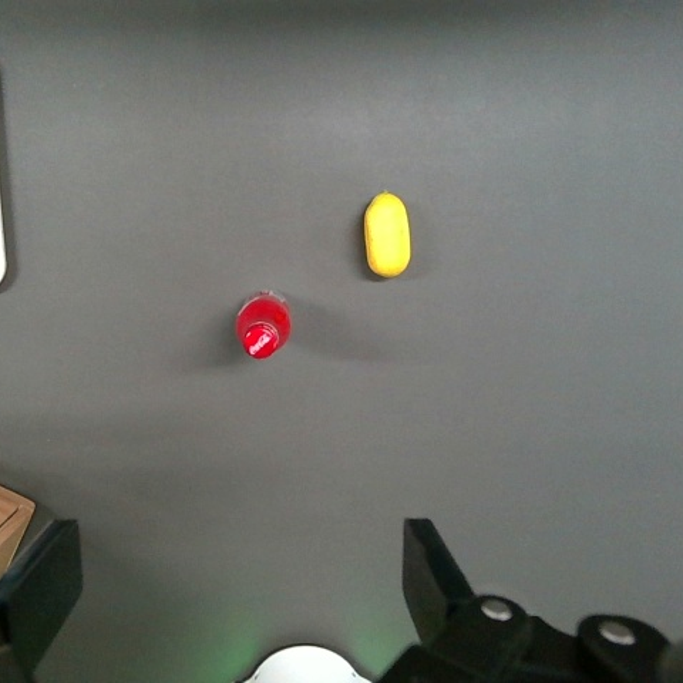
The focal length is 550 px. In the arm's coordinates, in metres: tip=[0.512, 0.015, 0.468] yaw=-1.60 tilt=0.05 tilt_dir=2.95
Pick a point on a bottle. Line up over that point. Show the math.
Bottle: at (265, 319)
Where the gripper would land: (263, 336)
Offset right in the image ≈ 0.002 m
Offset up in the image ≈ 0.011 m
Image right, in the arm's axes = (cos(yaw), sin(yaw)) = (cos(-1.60), sin(-1.60)) = (-0.029, -1.000)
Image up, in the arm's axes = (-sin(yaw), cos(yaw)) = (1.000, -0.029)
Move = offset right × image right + offset up × image up = 0.002 × (-0.029, -1.000) + 0.011 × (1.000, -0.029) = (0.011, -0.002) m
New position = tip + move = (0.512, 0.015) + (0.011, -0.002) = (0.523, 0.013) m
Length of the move = √(0.011² + (-0.002)²) = 0.011 m
Lined up before the move (within 0.02 m)? 0.011 < 0.02, so yes
